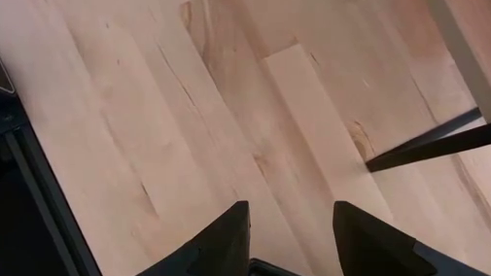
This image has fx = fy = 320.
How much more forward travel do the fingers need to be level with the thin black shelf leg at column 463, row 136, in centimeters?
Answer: About 8.2 cm
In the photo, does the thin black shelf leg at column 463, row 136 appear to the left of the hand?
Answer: No
